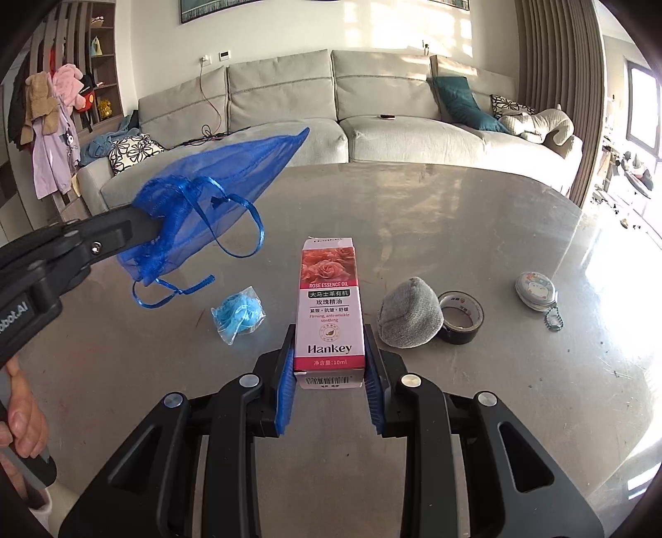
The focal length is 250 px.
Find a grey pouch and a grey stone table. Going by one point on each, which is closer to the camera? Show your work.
Grey pouch: at (410, 320), depth ≈ 19.1 cm
Grey stone table: at (455, 207), depth ≈ 39.7 cm
Comparison: 19.1 < 39.7
Closer: grey pouch
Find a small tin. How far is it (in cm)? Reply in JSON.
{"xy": [535, 289], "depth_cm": 22.3}
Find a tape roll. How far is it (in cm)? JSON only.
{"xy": [461, 316], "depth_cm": 21.3}
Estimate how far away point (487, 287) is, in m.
0.253
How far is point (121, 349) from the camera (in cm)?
20.7
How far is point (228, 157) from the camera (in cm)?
10.8
